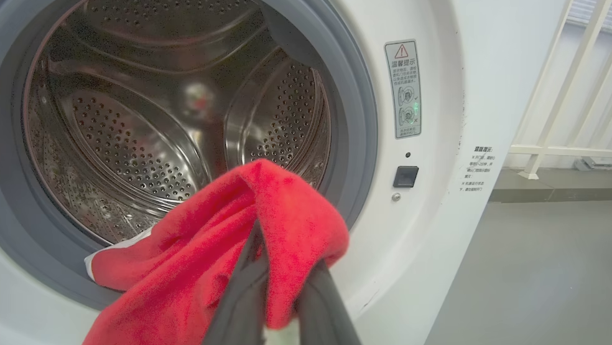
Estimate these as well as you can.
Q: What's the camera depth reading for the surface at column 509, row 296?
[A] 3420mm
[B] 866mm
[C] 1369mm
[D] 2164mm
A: [B] 866mm
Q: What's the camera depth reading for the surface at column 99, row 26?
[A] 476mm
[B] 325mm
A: [A] 476mm
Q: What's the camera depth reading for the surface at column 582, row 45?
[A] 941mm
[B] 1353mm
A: [B] 1353mm
